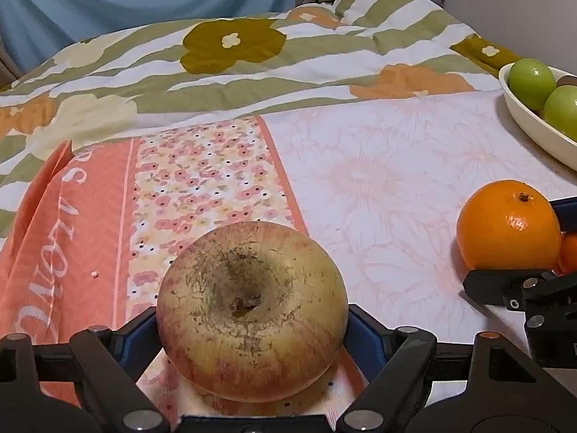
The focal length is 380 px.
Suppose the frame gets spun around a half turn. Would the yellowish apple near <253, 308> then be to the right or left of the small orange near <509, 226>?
right
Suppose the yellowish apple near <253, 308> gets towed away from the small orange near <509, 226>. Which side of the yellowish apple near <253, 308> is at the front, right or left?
left
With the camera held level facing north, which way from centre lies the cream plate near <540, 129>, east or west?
east
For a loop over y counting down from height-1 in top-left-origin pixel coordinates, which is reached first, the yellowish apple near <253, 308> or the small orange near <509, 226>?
the yellowish apple
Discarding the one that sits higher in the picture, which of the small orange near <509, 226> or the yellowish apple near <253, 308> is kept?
the yellowish apple
